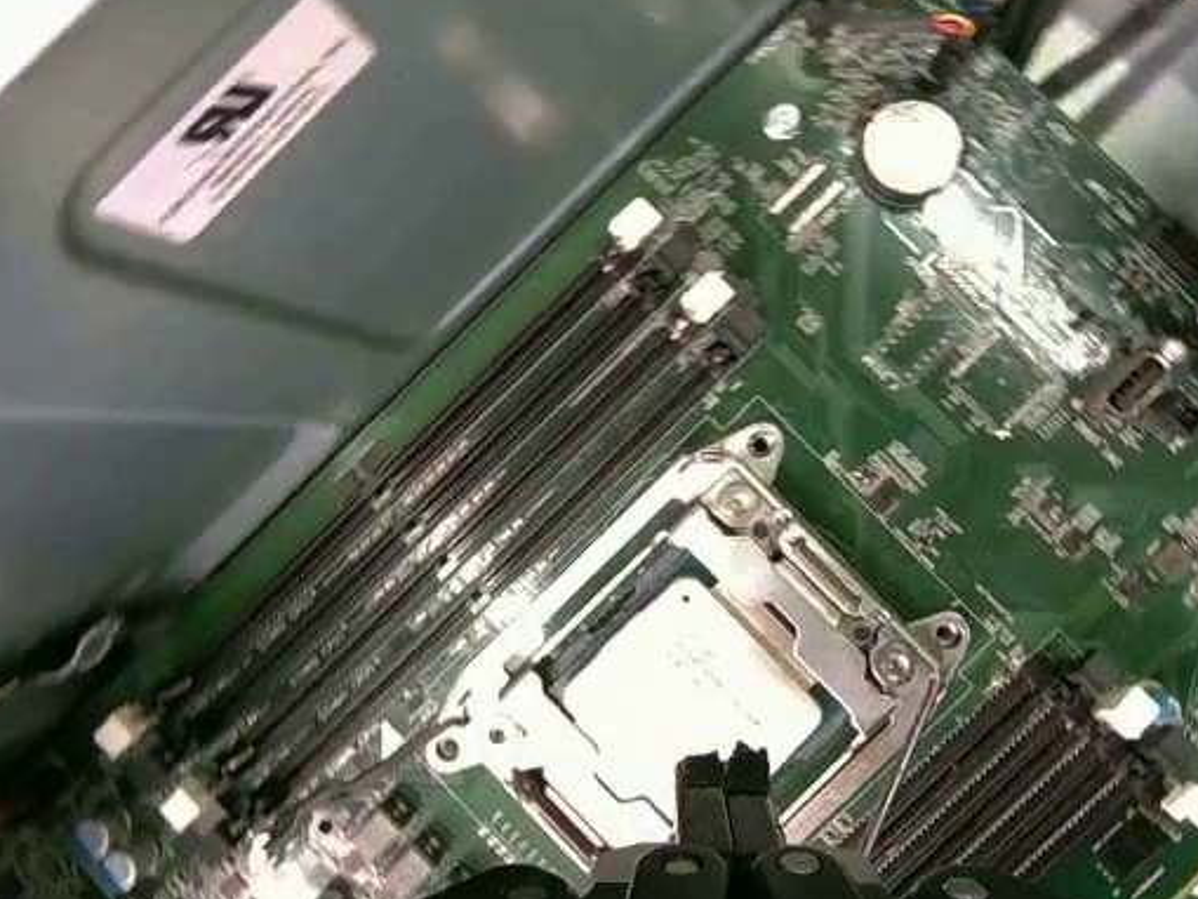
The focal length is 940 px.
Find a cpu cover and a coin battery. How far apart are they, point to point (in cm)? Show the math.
Cpu cover: at (808, 584), depth: about 19.2 cm
Coin battery: at (912, 151), depth: about 19.4 cm
Offset in the image plane: about 9.2 cm
Depth offset = 19.4 - 19.2 = 0.2 cm
Straight-line distance = sqrt(offset in the image plane^2 + depth offset^2) = sqrt(9.2^2 + 0.2^2) = 9.2 cm
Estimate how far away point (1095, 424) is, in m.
0.196
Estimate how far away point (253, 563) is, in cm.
20.3
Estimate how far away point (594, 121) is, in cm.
17.3
